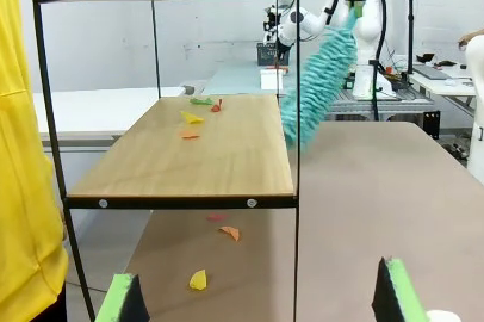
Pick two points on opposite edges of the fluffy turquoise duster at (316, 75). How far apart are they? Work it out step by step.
Real size ≈ 8.8 cm
Edges: (302, 67), (340, 89)
Size in pixels = √((340 - 302)² + (89 - 67)²) = 44 px
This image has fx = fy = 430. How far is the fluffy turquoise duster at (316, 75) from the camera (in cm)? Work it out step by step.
Distance from the camera = focal length × real size / size in pixels = 430 × 8.8 / 44 = 86.0 cm
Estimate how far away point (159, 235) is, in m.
0.609
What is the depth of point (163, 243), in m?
0.585
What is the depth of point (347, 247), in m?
0.553
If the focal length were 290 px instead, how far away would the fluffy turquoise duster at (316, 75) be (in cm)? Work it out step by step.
Distance from the camera = focal length × real size / size in pixels = 290 × 8.8 / 44 = 58.0 cm
